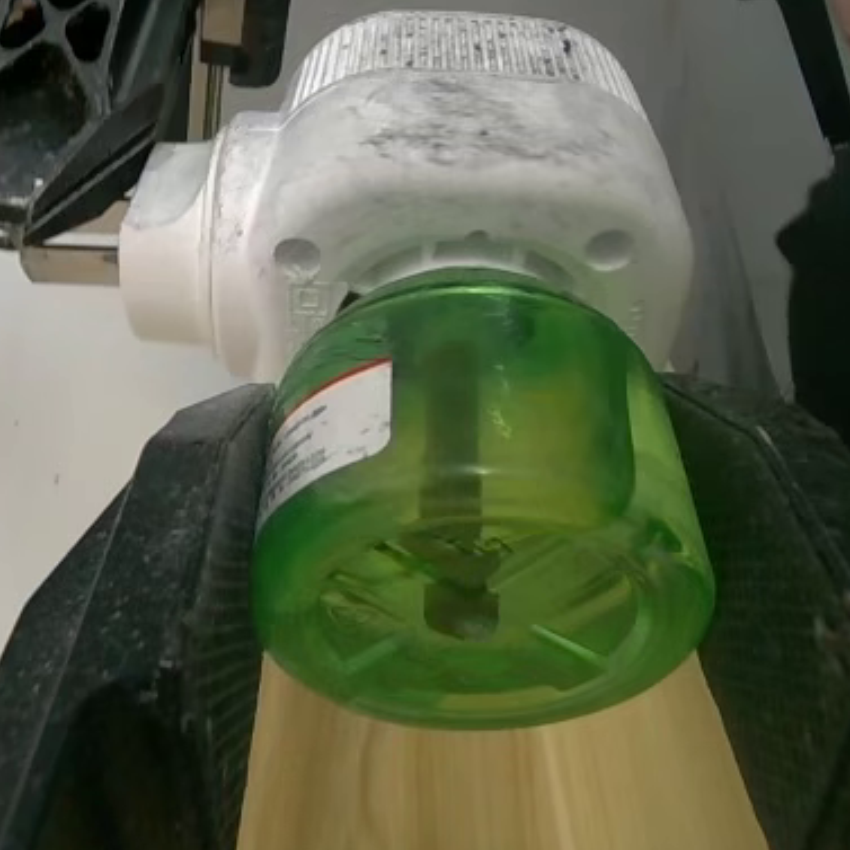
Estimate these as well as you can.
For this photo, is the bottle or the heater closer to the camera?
bottle
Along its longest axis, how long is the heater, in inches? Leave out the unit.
3.3
